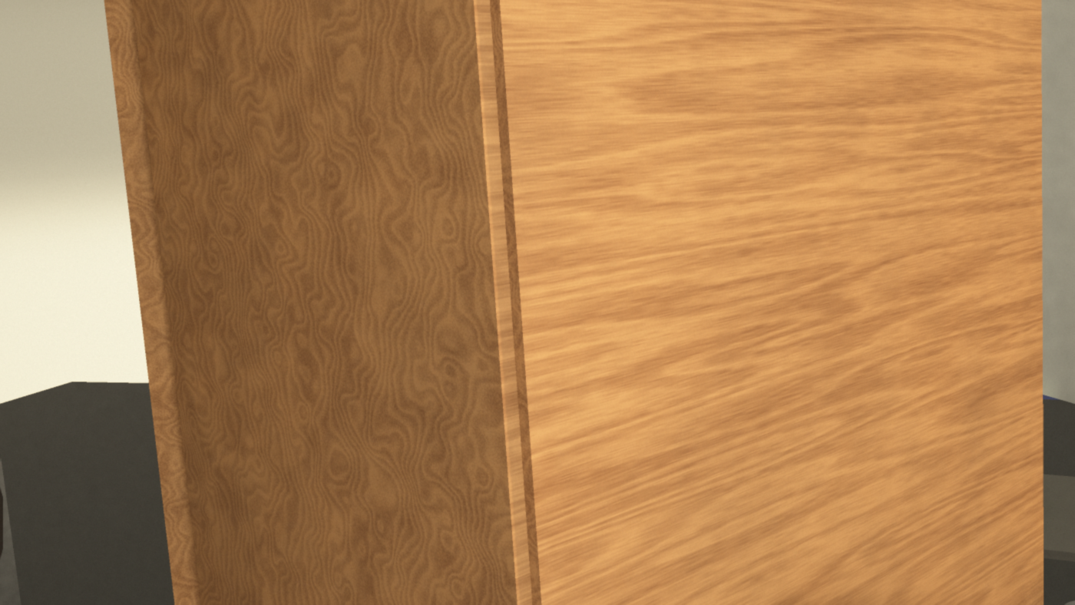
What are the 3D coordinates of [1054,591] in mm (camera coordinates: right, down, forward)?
(1250, 699, 2805)

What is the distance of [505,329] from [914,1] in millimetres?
203

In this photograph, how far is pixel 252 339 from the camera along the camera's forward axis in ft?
1.197

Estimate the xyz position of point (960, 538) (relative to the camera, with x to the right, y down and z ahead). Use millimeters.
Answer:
(158, 88, 434)

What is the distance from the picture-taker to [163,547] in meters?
3.559

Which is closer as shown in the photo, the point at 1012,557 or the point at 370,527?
the point at 370,527

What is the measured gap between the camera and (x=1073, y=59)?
170.51 inches

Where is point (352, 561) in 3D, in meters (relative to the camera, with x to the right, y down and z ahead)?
(-0.054, 0.076, 0.340)

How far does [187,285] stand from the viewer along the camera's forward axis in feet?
1.287

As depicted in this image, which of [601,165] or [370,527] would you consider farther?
[370,527]

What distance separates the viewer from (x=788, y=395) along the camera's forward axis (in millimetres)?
352

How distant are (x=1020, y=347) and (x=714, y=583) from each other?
0.197 meters

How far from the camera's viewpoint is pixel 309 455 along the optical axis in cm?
35.0

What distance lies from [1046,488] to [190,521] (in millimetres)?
1350

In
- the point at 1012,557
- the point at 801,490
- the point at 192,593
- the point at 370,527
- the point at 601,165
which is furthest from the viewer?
the point at 1012,557

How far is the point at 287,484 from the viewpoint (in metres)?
0.362

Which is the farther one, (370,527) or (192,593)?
(192,593)

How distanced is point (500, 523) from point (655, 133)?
0.354ft

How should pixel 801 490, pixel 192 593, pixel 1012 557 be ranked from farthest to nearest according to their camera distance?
1. pixel 1012 557
2. pixel 192 593
3. pixel 801 490

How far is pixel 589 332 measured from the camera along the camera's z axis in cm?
29.2

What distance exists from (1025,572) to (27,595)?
3.276 metres

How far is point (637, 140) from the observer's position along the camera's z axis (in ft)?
0.984

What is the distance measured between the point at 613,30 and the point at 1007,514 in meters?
0.281
